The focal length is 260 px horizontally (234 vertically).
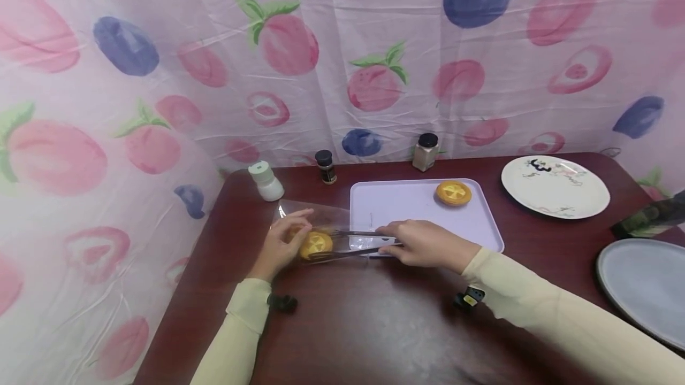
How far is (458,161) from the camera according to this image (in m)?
0.68

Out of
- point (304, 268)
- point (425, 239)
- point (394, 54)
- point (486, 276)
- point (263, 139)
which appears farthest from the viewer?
point (263, 139)

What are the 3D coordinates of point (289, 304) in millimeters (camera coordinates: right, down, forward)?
(-84, 226, 460)

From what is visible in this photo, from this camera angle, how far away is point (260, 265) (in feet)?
1.54

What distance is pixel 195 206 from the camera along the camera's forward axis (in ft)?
2.00

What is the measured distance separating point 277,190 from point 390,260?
321 mm

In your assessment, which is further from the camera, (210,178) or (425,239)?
(210,178)

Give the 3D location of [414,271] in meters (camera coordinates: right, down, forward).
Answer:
(0.151, 0.173, 0.501)

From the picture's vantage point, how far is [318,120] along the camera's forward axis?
0.59 m

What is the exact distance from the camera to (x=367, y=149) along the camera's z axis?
65.8 cm

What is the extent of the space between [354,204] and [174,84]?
0.49m

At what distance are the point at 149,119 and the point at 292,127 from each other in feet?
0.91

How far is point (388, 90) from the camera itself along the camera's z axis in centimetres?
51.4

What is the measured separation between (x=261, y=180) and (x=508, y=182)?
1.873ft

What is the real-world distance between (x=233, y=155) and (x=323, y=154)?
10.91 inches

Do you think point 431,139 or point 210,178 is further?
point 210,178

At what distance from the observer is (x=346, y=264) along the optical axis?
519mm

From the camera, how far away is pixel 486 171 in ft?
2.09

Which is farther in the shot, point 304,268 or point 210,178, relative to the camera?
point 210,178

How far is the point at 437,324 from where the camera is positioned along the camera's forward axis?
0.44m

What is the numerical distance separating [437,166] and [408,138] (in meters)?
0.13

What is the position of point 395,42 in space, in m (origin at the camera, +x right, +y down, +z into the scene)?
(0.100, -0.282, 0.433)

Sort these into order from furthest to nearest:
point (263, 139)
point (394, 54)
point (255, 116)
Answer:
point (263, 139), point (255, 116), point (394, 54)
